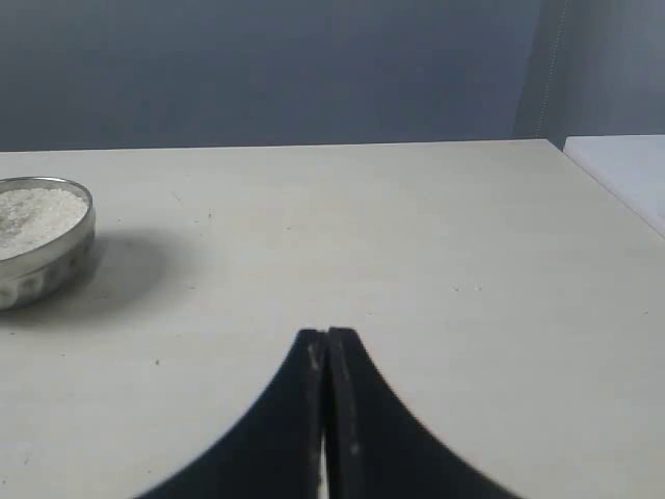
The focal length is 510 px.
How far does the arm still need to advance before the fingertips are even with the bowl @ (x=41, y=272)? [millimetres] Tell me briefly.
Looks like 238 mm.
The bowl @ (x=41, y=272): left or right of the hand? Tell me briefly.
Looks like left.
